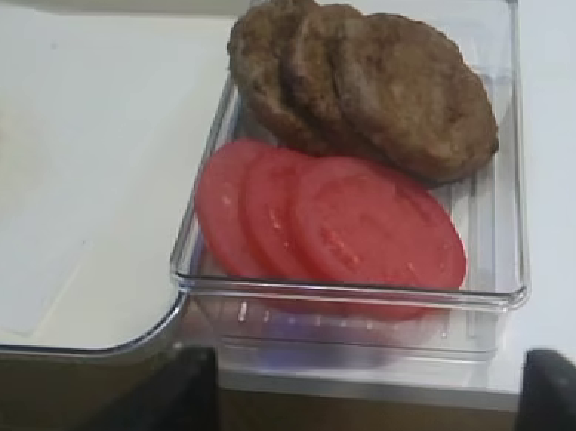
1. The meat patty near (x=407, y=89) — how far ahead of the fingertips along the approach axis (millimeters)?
About 222 mm.
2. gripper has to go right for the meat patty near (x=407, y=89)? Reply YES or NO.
YES.
